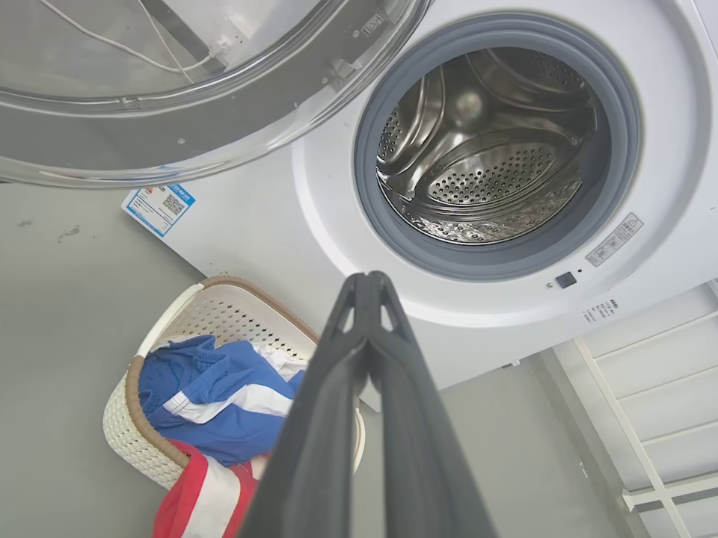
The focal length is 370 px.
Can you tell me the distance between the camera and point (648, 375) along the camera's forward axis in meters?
1.47

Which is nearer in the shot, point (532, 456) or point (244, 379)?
point (244, 379)

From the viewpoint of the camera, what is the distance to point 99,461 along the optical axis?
44.1 cm

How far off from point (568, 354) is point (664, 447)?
1.758 feet

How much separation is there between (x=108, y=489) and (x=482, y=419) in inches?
38.28

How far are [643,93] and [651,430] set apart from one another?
1612 mm

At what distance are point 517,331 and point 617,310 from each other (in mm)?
144

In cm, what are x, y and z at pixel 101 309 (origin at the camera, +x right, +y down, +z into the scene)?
(-35.7, 5.6, 52.3)

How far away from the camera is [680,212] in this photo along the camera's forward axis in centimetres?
40.8

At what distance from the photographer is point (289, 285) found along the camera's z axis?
0.60 m

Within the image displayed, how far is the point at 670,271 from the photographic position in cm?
45.3

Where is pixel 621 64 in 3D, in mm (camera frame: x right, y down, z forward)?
(277, -217, 353)

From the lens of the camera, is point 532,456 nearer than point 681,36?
No

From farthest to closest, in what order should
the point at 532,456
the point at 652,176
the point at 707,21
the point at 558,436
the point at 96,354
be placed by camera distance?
the point at 558,436, the point at 532,456, the point at 96,354, the point at 652,176, the point at 707,21

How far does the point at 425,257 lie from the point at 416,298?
8.0 cm

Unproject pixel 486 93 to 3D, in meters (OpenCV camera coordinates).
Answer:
(0.263, -0.366, 0.725)

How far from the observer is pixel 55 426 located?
429 mm

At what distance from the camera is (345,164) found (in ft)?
1.58

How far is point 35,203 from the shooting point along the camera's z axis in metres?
0.53

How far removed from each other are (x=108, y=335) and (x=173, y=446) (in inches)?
9.44

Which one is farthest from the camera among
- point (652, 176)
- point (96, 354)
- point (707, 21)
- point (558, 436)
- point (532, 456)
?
point (558, 436)

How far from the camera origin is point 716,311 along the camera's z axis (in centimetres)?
134.6
